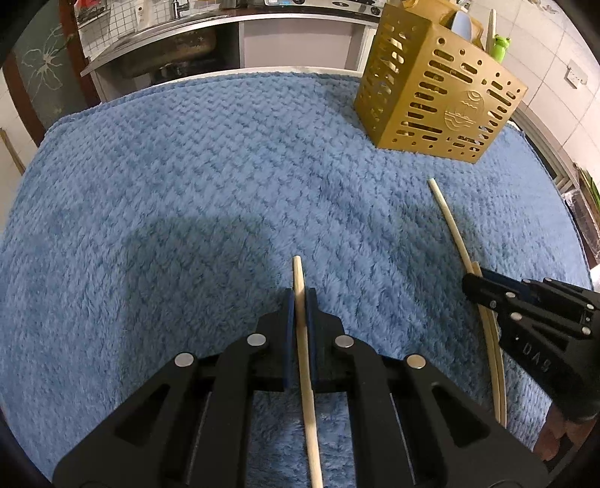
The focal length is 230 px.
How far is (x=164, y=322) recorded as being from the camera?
0.110 m

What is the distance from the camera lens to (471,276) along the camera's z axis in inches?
5.22

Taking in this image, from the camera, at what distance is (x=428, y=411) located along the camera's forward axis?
0.043m

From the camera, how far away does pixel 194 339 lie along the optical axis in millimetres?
109

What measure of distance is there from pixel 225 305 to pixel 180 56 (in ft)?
3.264

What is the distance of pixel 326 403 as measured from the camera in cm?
10.1

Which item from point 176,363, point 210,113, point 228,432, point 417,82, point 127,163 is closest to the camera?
point 228,432

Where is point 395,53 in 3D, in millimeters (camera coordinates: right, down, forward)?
(77, -148, 128)

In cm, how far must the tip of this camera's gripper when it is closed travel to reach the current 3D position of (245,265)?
3.7

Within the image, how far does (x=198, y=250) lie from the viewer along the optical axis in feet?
0.434

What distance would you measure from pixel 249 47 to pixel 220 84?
0.747 meters

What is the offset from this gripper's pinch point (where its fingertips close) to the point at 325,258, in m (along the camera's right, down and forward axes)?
(0.016, -0.024, 0.009)

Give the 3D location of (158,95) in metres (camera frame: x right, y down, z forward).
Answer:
(-0.178, -0.181, 0.211)

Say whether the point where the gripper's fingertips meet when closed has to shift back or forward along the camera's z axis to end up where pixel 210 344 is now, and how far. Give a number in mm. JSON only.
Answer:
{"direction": "back", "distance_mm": 21}

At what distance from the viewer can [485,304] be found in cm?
11.7

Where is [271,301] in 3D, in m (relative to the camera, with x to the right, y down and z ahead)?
(-0.016, 0.034, 0.124)

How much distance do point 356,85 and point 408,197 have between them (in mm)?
188

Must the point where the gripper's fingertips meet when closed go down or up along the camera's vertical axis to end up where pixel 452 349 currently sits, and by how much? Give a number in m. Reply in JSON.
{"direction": "down", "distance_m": 0.039}

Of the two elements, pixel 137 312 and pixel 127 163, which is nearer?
pixel 137 312

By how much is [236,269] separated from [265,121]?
140mm

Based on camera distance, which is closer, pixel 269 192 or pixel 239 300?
pixel 239 300

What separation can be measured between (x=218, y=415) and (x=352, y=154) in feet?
0.631

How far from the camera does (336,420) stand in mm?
96

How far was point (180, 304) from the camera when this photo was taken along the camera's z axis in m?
0.117

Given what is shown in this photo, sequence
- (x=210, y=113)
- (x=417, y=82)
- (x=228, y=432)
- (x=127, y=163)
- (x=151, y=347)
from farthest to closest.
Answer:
(x=210, y=113) > (x=127, y=163) > (x=417, y=82) > (x=151, y=347) > (x=228, y=432)

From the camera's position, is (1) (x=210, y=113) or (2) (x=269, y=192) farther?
(1) (x=210, y=113)

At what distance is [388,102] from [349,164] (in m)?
0.066
